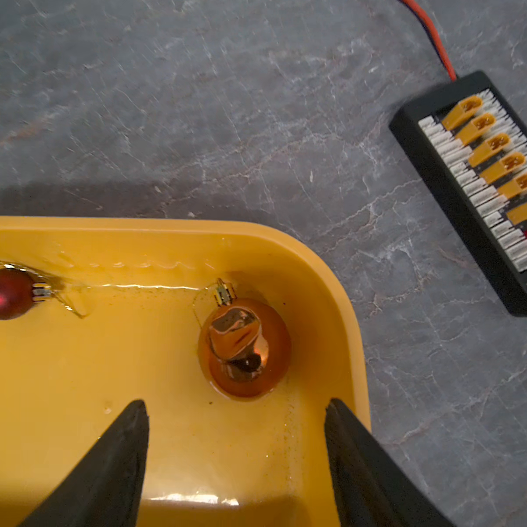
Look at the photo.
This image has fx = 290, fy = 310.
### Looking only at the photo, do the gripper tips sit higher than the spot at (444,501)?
Yes

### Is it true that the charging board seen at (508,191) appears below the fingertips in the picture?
No

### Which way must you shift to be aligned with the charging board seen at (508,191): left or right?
Right

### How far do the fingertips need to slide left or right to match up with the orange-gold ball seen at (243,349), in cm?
Left by 0.3 centimetres

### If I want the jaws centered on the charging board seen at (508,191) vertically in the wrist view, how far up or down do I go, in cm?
Up by 4.1 centimetres

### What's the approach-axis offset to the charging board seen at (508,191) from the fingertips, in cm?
11.5 centimetres

